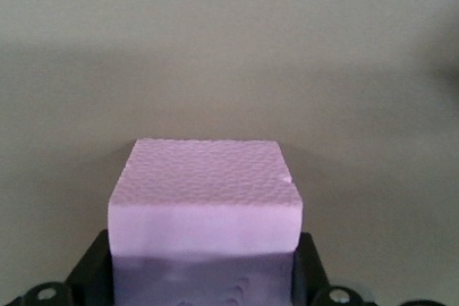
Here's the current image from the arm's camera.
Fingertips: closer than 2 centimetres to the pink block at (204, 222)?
no
